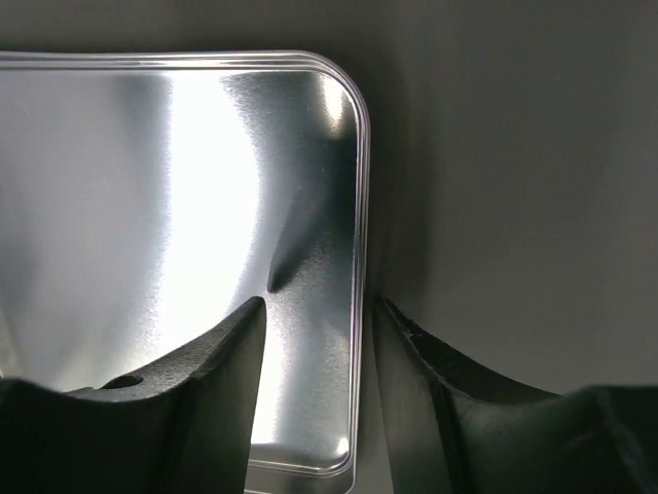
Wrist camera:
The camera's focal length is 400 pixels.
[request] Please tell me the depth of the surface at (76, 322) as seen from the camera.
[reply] 18.1 centimeters
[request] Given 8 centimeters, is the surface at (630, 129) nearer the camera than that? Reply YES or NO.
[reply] NO
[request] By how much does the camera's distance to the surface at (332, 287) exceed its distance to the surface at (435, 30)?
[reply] 3.8 centimeters
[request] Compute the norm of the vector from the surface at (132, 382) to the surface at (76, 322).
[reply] 13.4 centimeters
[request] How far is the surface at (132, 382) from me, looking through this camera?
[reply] 7.3 centimeters
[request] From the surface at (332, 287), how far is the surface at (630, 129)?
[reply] 10.5 centimeters
